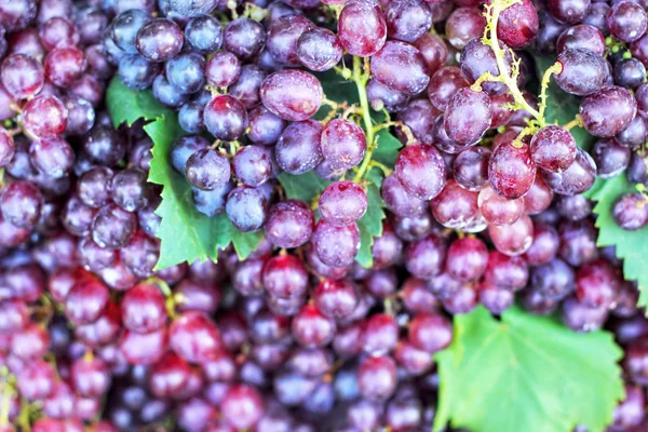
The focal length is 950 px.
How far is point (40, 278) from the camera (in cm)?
42.2
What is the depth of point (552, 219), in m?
0.391
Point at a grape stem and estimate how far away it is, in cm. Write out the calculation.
Position in the image: (365, 116)
Edges: (359, 57), (361, 178)
Size in pixels = sqrt((361 - 359)^2 + (178 - 57)^2) = 121 px
Actual size ≈ 4.4 cm
Distance from the camera = focal length * actual size / size in pixels = 950 * 4.4 / 121 = 34.5 cm
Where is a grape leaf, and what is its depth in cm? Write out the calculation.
Position in the image: (177, 190)
Edges: (119, 80), (214, 259)
Size in pixels = sqrt((214 - 119)^2 + (259 - 80)^2) = 203 px
Actual size ≈ 7.8 cm
Distance from the camera = focal length * actual size / size in pixels = 950 * 7.8 / 203 = 36.5 cm
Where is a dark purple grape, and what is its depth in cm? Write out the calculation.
Position in the image: (292, 94)
Edges: (261, 100), (321, 88)
Size in pixels = sqrt((321 - 261)^2 + (100 - 88)^2) = 61 px
Actual size ≈ 2.1 cm
Distance from the camera = focal length * actual size / size in pixels = 950 * 2.1 / 61 = 32.7 cm
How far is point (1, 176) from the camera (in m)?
0.372
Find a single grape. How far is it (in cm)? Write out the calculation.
Position in the image: (400, 68)
Edges: (376, 53), (427, 84)
Size in pixels = sqrt((427 - 376)^2 + (84 - 53)^2) = 60 px
Actual size ≈ 2.1 cm
Distance from the camera = focal length * actual size / size in pixels = 950 * 2.1 / 60 = 33.2 cm
